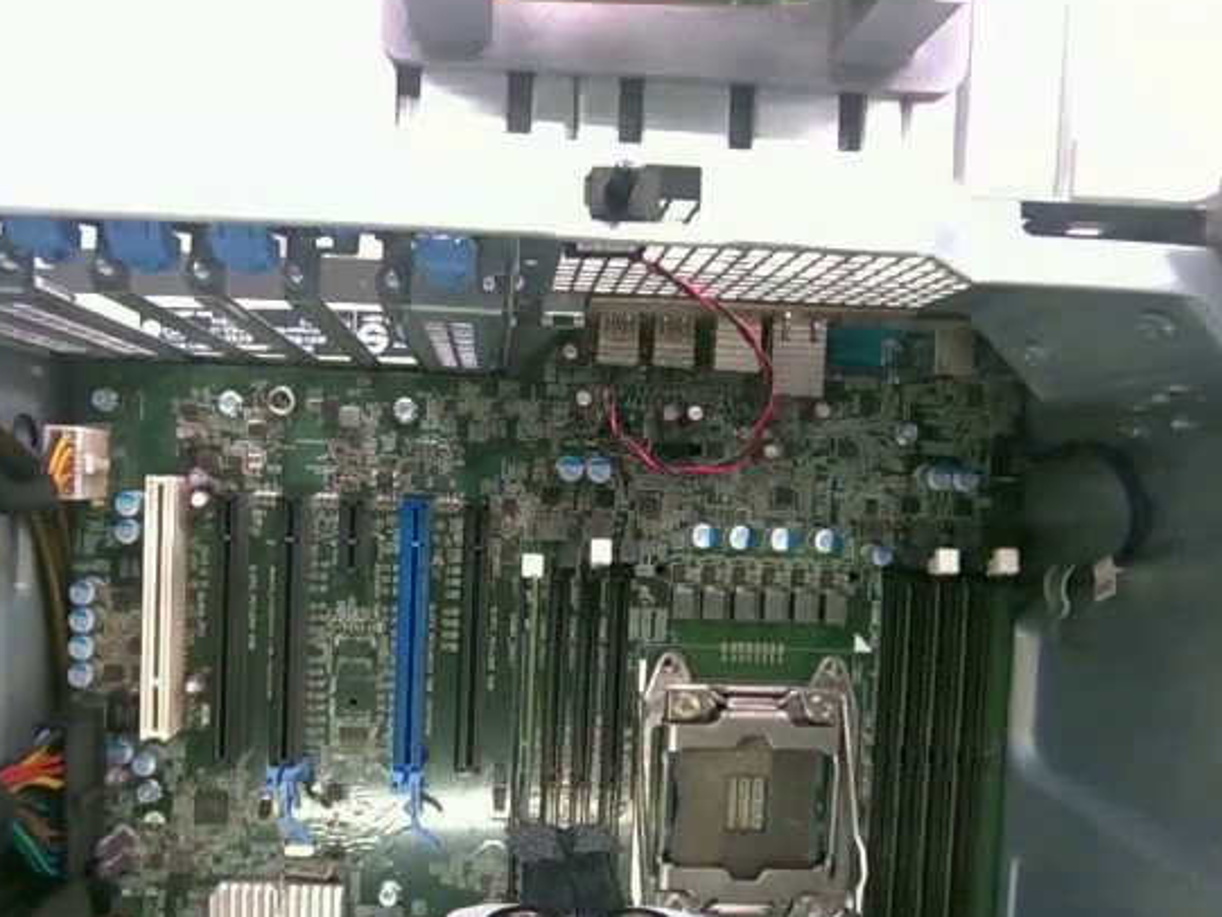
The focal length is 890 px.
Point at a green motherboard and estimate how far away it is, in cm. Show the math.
Location: (441, 579)
Edges: (87, 692), (883, 635)
Apparent size = sqrt((883 - 87)**2 + (692 - 635)**2) = 798 px
Actual size ~ 27.3 cm
Depth = focal length * actual size / apparent size = 890 * 27.3 / 798 = 30.4 cm
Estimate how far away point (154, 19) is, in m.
0.31
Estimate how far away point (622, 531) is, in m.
0.30
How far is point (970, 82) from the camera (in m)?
0.32
